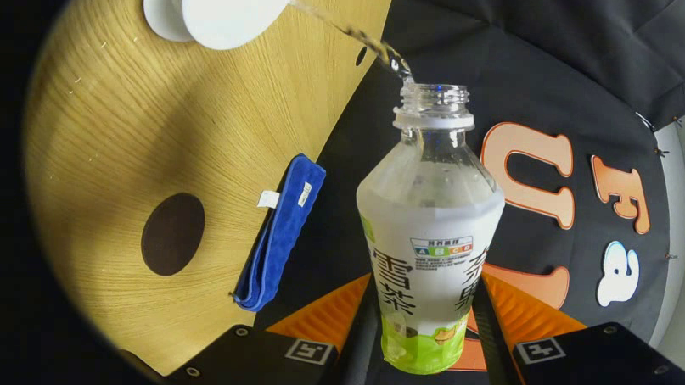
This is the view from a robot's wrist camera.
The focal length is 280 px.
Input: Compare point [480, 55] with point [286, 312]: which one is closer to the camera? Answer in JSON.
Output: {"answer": "point [286, 312]"}
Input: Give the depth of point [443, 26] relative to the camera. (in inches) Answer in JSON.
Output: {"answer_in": 26.4}
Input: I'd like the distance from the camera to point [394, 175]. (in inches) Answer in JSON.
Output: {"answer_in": 3.7}
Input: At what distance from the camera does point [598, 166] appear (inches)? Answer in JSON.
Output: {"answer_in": 23.1}
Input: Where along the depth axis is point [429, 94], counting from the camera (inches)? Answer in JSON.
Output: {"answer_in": 3.3}
